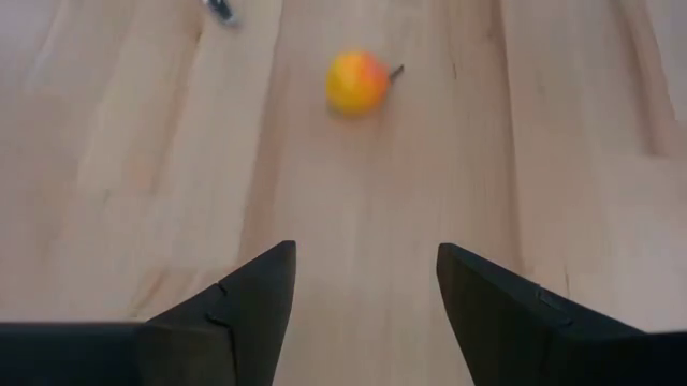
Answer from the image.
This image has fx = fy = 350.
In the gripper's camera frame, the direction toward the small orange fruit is up.
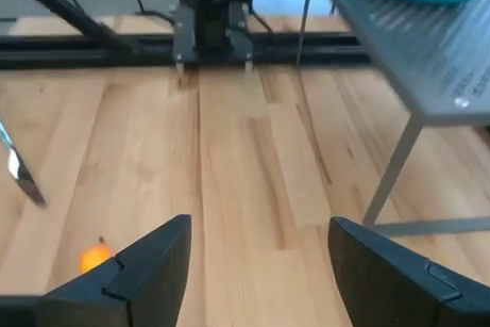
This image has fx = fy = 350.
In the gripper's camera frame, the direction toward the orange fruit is down.
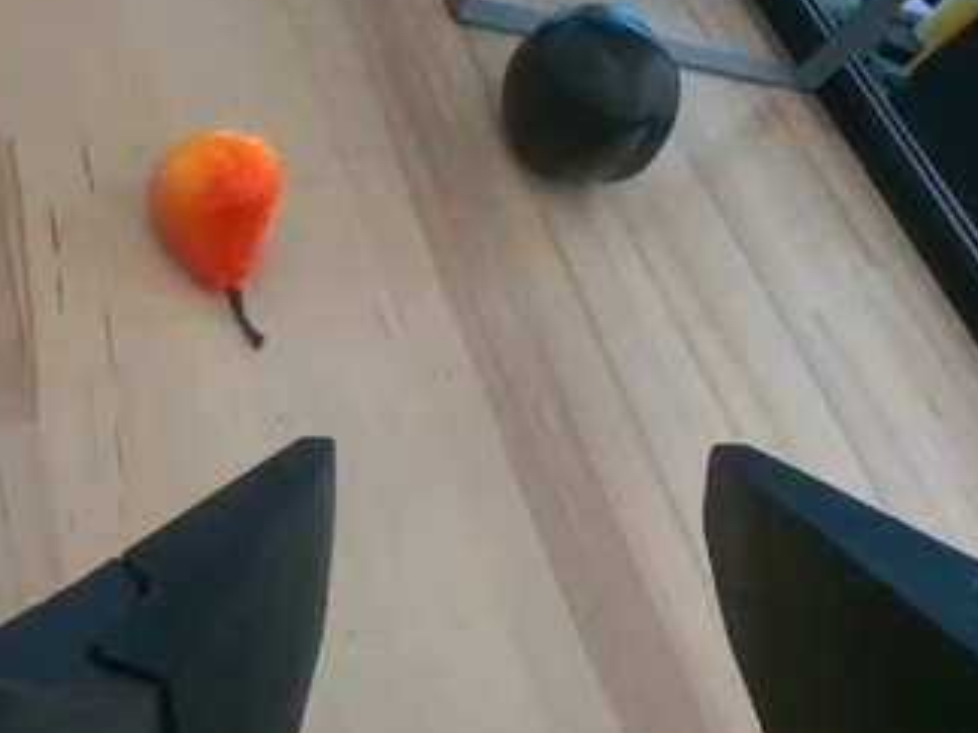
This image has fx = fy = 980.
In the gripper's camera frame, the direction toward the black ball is up.
